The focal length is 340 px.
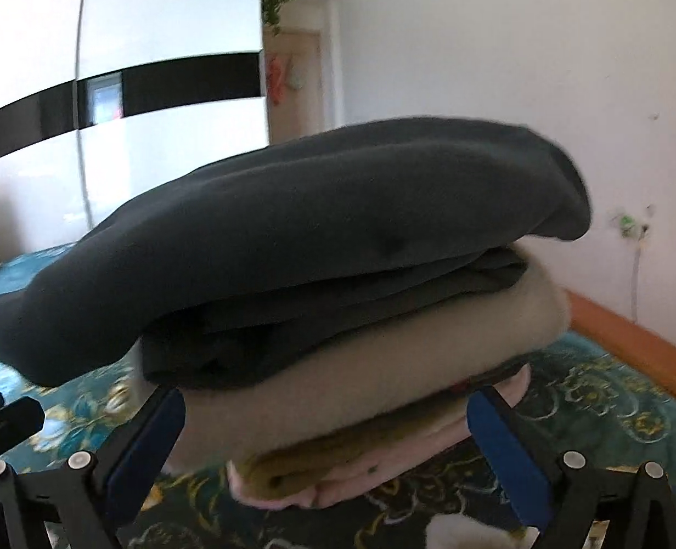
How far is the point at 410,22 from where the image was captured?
1.805m

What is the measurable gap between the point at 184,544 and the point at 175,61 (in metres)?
1.868

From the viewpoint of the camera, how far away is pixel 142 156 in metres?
1.409

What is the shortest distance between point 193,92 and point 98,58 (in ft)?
1.936

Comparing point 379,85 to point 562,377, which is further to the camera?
point 379,85

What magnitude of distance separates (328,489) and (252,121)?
174.6 centimetres

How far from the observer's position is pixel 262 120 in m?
1.614

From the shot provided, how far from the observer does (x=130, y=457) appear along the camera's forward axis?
0.063m

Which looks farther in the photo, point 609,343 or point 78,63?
point 78,63

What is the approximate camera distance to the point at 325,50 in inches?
109.16

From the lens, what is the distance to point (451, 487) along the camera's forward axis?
20.6cm

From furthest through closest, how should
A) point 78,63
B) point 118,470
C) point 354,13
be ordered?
point 354,13
point 78,63
point 118,470

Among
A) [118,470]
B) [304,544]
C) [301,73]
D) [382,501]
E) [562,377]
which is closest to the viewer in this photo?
[118,470]

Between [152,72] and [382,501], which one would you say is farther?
[152,72]

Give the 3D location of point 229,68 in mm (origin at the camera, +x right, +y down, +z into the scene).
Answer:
(-547, -1080, 1453)

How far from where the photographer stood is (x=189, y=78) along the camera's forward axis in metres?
1.381

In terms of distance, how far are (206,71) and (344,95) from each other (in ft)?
5.605

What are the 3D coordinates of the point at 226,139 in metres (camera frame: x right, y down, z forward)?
(-0.566, -0.702, 1.571)

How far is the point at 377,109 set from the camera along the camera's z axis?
2466mm

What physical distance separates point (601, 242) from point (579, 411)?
131.8 centimetres

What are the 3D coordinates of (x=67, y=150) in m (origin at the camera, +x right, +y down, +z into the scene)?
(-1.346, -0.653, 1.205)

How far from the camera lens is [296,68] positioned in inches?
109.61

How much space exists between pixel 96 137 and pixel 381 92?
2.009m
